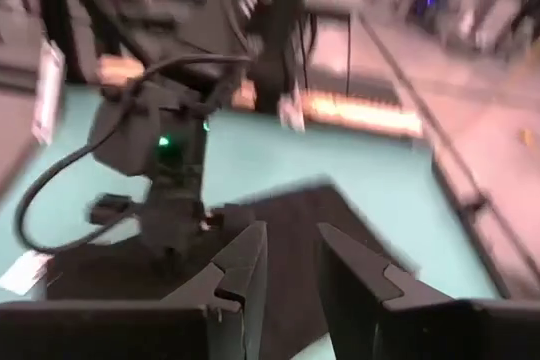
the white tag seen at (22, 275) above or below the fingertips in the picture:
below
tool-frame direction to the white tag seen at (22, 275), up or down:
down
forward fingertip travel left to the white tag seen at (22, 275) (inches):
8.4
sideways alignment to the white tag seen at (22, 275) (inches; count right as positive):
-11.3
